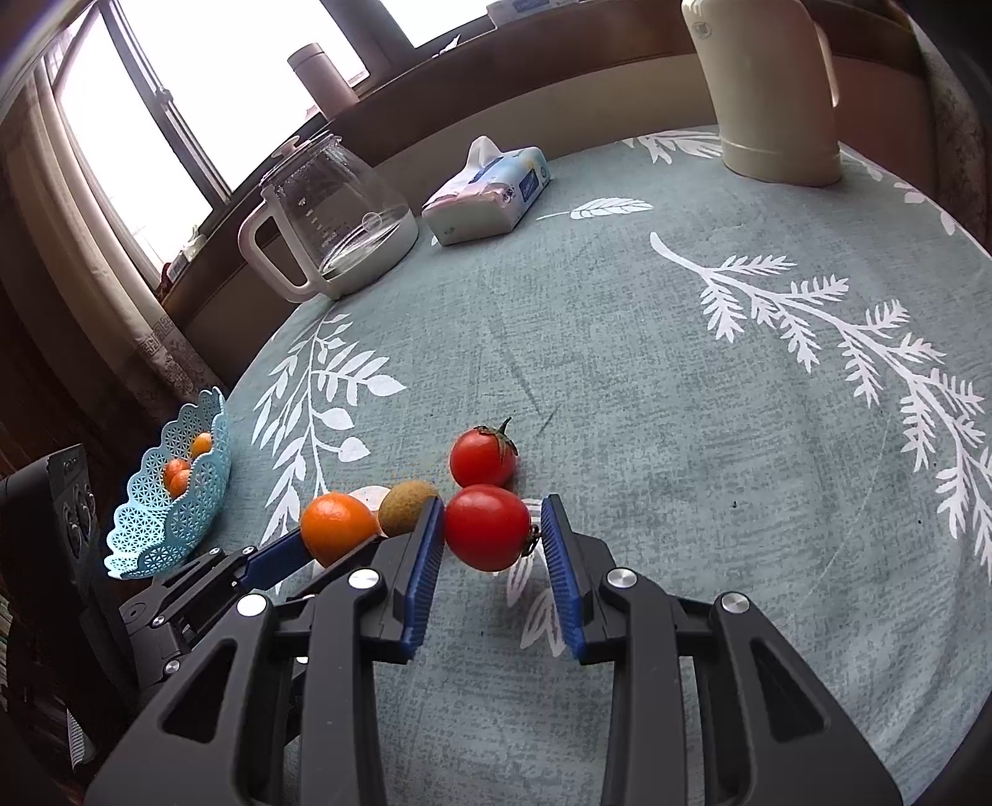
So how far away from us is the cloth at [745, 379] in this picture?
The cloth at [745, 379] sits about 13.6 cm away.
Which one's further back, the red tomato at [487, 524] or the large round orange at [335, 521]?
The large round orange is further away.
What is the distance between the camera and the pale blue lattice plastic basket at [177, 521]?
About 19.4 cm from the camera.
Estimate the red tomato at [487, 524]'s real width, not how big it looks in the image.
Best guess: 2.7 cm.
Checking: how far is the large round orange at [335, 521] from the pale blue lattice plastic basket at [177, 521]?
Estimated: 16.8 cm.
